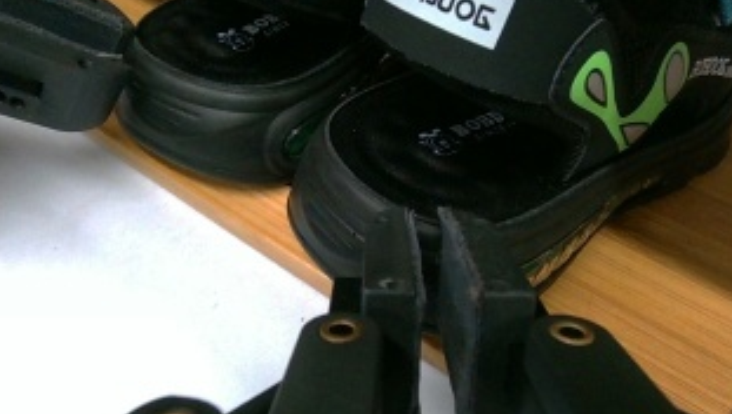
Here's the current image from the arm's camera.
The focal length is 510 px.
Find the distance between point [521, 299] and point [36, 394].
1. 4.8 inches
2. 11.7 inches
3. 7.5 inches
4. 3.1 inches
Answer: 1. 4.8 inches
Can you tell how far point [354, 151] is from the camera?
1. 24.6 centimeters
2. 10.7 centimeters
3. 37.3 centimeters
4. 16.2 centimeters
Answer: 2. 10.7 centimeters
